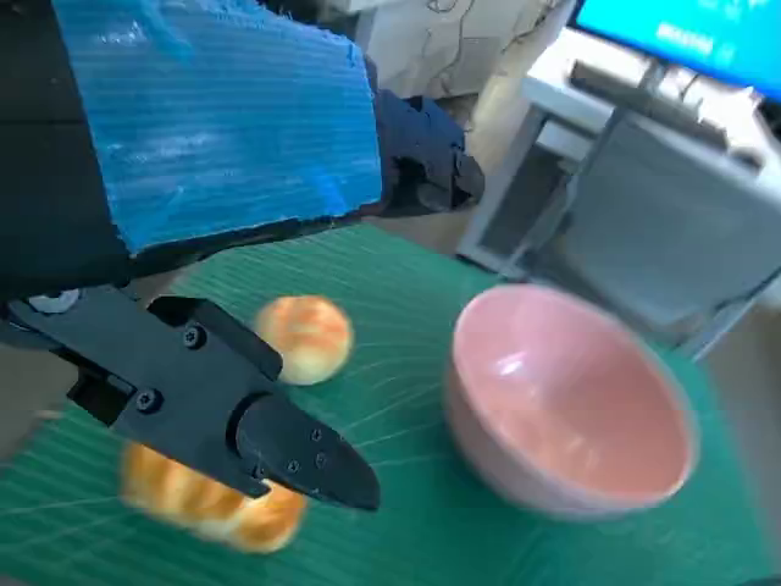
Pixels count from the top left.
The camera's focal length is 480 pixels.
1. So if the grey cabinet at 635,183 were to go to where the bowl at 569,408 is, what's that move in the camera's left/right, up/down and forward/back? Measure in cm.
34 to the left, 33 down, 55 back
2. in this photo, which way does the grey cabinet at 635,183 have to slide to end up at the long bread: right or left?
left
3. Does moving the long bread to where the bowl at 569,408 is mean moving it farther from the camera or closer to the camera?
farther
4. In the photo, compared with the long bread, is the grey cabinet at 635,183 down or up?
up
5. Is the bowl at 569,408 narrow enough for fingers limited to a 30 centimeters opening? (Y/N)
Y
